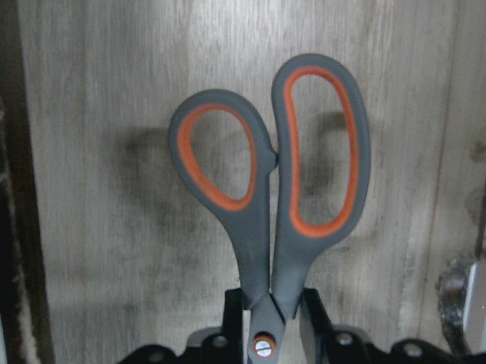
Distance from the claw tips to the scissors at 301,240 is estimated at 0.05 meters.
